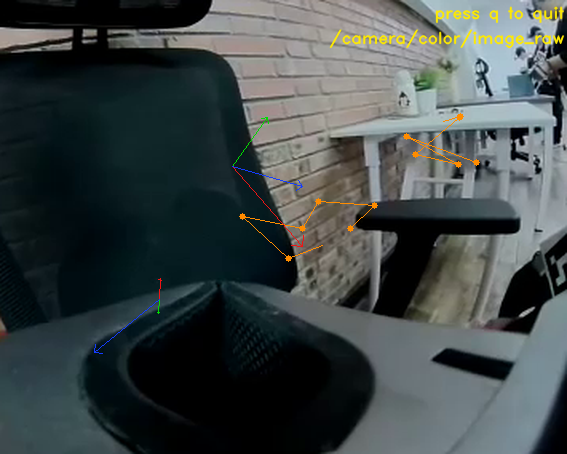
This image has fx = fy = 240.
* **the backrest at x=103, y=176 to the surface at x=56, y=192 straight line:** 7.3 cm
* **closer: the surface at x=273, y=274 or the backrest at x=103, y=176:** the backrest at x=103, y=176
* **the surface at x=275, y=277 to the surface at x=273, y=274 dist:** 0.9 cm
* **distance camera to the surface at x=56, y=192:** 24.0 cm
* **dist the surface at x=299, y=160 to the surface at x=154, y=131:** 54.0 cm
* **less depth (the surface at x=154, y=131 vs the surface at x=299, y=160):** the surface at x=154, y=131
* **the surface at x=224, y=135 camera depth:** 44.7 cm
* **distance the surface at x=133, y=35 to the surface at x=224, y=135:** 35.4 cm
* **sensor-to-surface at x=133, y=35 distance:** 37.5 cm
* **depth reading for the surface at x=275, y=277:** 51.4 cm
